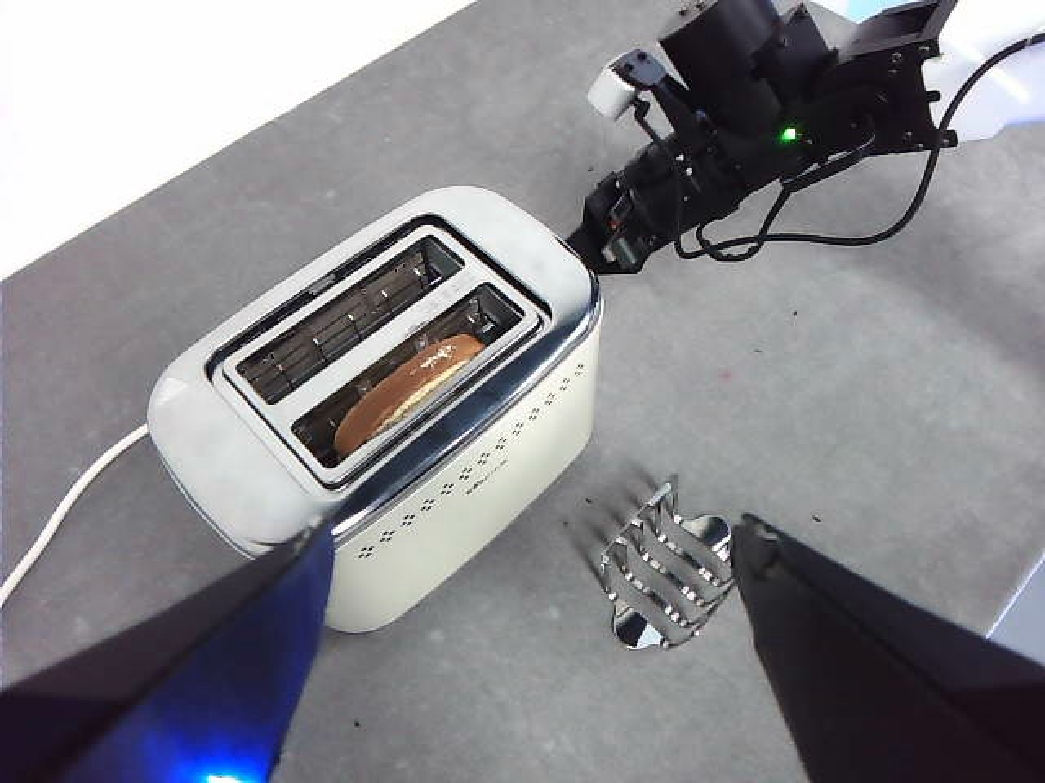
How wide must the gripper open to fit around the toaster seen at column 252, row 408, in centimeters?

about 24.6 cm

Can you tell how far the bread seen at column 418, row 376 is from the camera, in centimeters?

about 40.5 cm

